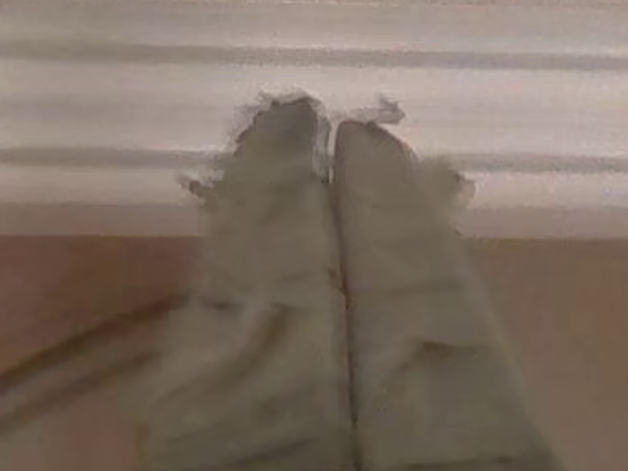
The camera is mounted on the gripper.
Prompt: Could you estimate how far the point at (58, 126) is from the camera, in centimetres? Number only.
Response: 40.8

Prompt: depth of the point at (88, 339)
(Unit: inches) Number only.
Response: 20.0

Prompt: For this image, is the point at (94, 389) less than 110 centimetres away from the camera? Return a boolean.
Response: True

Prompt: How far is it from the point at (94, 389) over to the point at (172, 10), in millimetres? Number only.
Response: 208

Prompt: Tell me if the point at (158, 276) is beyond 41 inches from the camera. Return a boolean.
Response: False

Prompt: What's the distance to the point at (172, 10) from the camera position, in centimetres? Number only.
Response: 40.4

